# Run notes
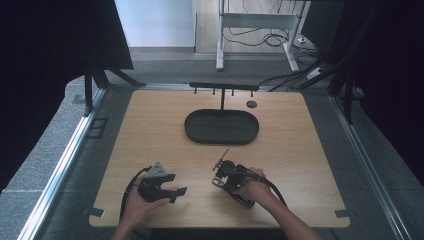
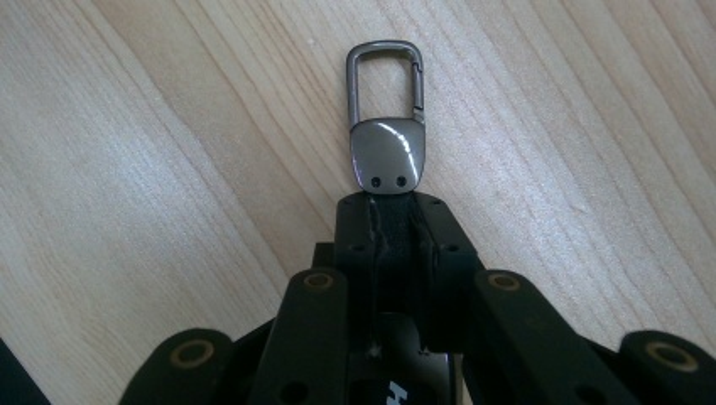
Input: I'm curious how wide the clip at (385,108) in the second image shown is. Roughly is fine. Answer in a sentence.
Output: My estimate is 2 centimetres.
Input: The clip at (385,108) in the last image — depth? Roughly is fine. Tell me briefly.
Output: Roughly 11 centimetres from the viewpoint.
